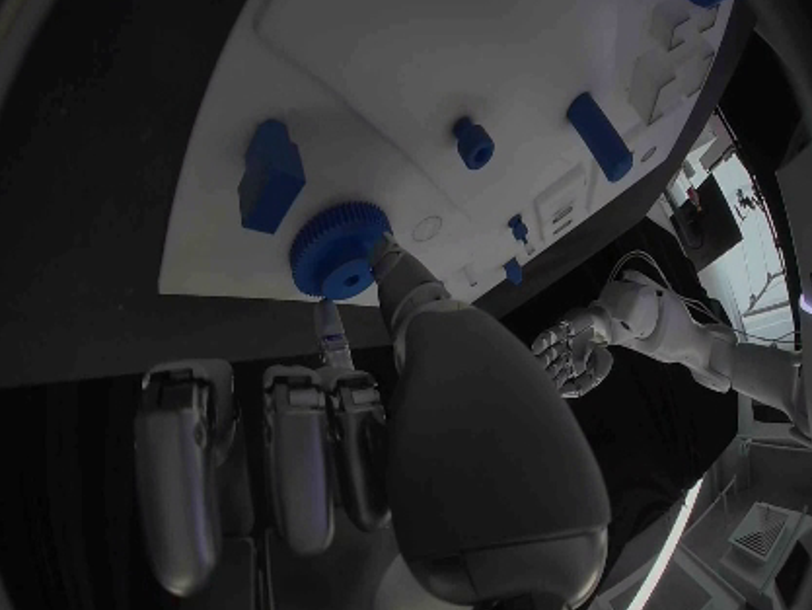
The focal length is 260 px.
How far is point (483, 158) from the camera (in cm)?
9.1
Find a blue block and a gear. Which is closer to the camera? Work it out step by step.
Blue block: pixel (271, 174), depth ≈ 6.2 cm
Gear: pixel (337, 250), depth ≈ 12.6 cm
Depths: 6.2 < 12.6
Answer: blue block
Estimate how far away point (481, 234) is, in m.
0.22
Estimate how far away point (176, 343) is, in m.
0.15
